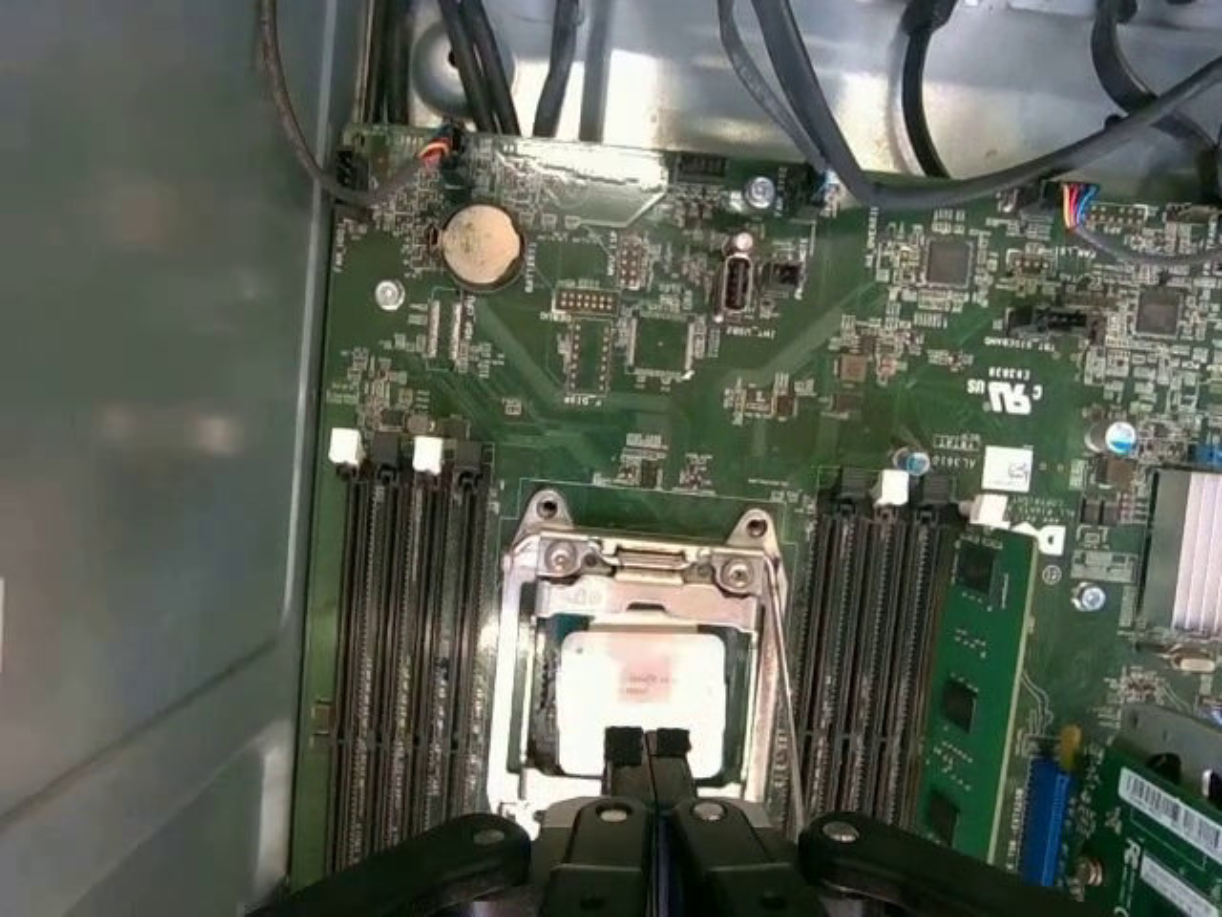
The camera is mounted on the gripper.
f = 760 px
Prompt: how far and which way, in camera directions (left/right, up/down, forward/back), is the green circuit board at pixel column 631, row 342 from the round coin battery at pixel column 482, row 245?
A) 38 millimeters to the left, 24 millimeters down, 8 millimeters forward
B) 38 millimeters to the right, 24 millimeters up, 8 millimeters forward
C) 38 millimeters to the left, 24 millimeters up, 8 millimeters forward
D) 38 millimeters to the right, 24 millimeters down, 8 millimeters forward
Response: D

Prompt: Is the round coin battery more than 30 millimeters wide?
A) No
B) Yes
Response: A

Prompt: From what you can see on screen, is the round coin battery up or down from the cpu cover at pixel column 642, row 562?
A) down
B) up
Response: B

